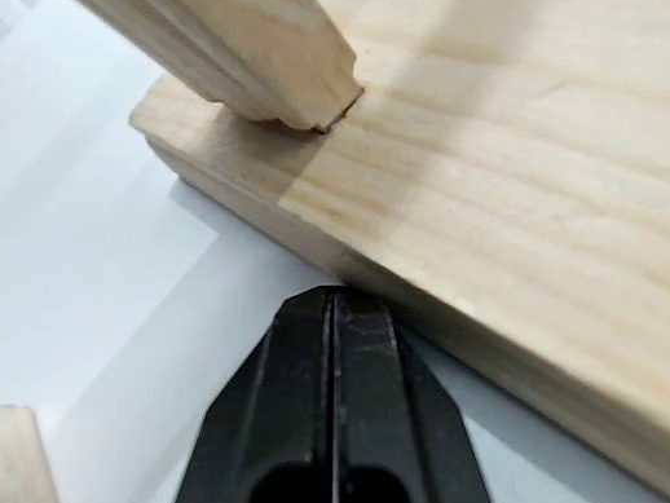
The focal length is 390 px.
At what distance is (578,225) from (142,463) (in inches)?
4.27

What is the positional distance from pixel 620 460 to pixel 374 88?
84mm

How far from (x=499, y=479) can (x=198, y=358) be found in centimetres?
7.5

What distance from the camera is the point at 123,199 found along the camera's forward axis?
0.493ft

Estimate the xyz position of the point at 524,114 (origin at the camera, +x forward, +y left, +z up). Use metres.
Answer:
(0.075, -0.035, 0.025)

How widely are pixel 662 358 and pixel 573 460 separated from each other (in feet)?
0.084

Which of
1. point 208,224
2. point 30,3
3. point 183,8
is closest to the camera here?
point 183,8

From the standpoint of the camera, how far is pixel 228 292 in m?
0.110

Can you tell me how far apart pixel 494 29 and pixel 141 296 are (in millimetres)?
119

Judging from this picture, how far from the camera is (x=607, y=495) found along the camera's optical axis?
63 millimetres

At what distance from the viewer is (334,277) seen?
91 mm

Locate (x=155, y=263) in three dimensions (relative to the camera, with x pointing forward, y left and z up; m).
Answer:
(0.127, 0.059, -0.004)

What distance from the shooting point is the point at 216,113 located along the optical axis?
0.345 feet

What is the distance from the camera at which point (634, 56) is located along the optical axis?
74 mm

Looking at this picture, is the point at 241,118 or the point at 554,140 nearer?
the point at 554,140

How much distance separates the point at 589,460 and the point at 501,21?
0.088 metres

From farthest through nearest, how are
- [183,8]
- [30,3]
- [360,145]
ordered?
1. [30,3]
2. [360,145]
3. [183,8]

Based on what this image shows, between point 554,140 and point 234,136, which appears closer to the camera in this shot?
point 554,140

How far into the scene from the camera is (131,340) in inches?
4.54

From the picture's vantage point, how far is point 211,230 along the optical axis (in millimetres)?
125

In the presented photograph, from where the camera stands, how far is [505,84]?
8.0 cm

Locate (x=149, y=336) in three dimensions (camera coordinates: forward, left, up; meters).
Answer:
(0.113, 0.055, -0.025)

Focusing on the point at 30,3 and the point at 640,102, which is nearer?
the point at 640,102
